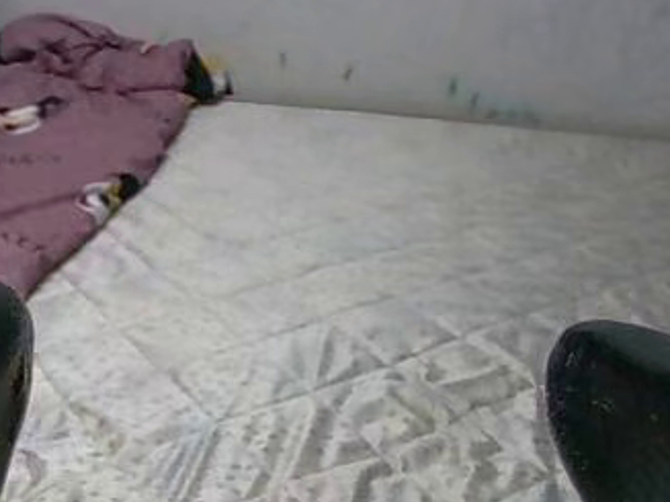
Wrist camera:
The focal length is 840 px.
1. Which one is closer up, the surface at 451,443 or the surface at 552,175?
The surface at 451,443, by the look of it.
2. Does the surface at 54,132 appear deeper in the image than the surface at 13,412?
Yes.
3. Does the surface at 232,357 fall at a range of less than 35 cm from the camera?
No.
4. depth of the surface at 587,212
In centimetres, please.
It's roughly 114.8 cm from the lens.
